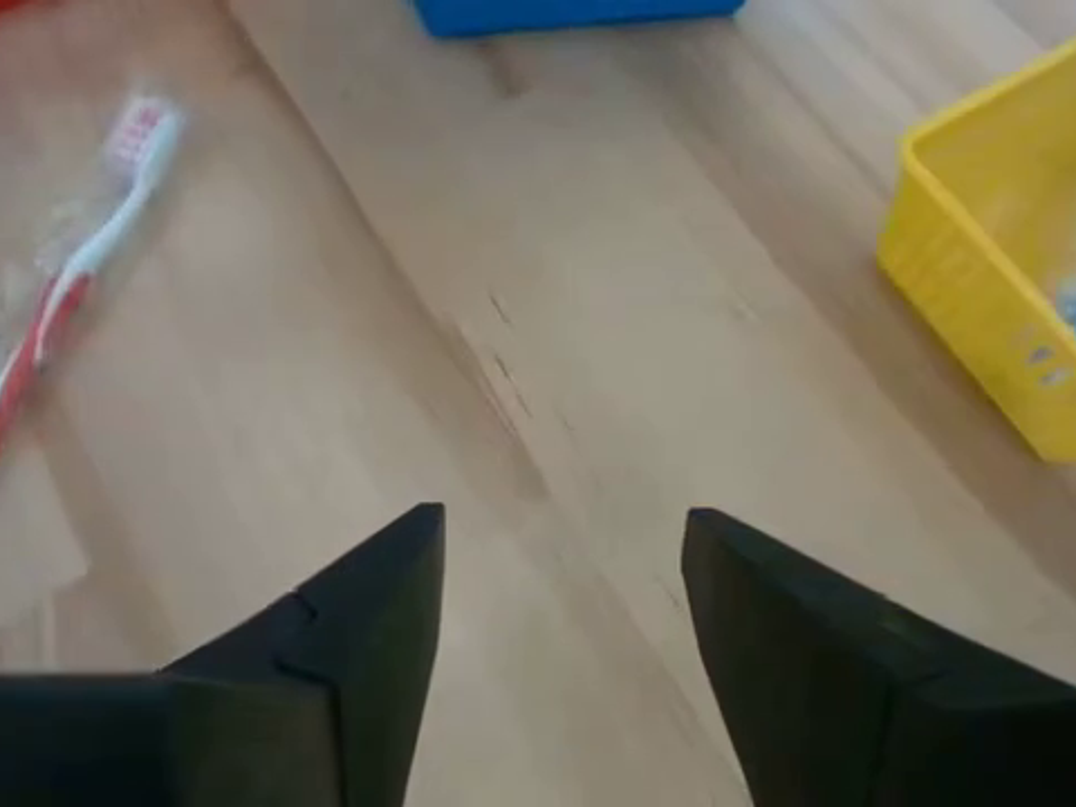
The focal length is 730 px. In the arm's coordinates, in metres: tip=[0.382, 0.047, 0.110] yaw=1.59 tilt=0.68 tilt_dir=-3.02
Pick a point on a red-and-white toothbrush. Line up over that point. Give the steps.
Red-and-white toothbrush: at (50, 301)
Going straight down, the gripper lands at: (579, 587)
Gap right in the picture ≈ -0.181 m
Gap up in the picture ≈ 0.095 m
Picture right, in the arm's axes = (cos(yaw), sin(yaw)) = (cos(1.59), sin(1.59)) = (-0.019, 1.000)
Picture up, in the arm's axes = (-sin(yaw), cos(yaw)) = (-1.000, -0.019)
Move = gap right * picture right + gap up * picture up = -0.181 * (-0.019, 1.000) + 0.095 * (-1.000, -0.019) = (-0.092, -0.183) m
Goal = tip + move = (0.382, 0.047) + (-0.092, -0.183) = (0.290, -0.136) m
Distance to move = sqrt((-0.092)^2 + (-0.183)^2) = 0.205 m
Lined up already (within 0.02 m)? 0.205 >= 0.02, so no
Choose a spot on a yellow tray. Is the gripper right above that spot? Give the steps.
Yellow tray: at (1012, 294)
Going straight down, the gripper lands at: (579, 587)
Gap right in the picture ≈ 0.116 m
Gap up in the picture ≈ 0.072 m
Picture right, in the arm's axes = (cos(yaw), sin(yaw)) = (cos(1.59), sin(1.59)) = (-0.019, 1.000)
Picture up, in the arm's axes = (-sin(yaw), cos(yaw)) = (-1.000, -0.019)
Move = gap right * picture right + gap up * picture up = 0.116 * (-0.019, 1.000) + 0.072 * (-1.000, -0.019) = (-0.074, 0.115) m
Goal = tip + move = (0.382, 0.047) + (-0.074, 0.115) = (0.308, 0.162) m
Distance to move = sqrt((-0.074)^2 + 0.115^2) = 0.137 m
Lined up (within 0.02 m)? 0.137 >= 0.02, so no
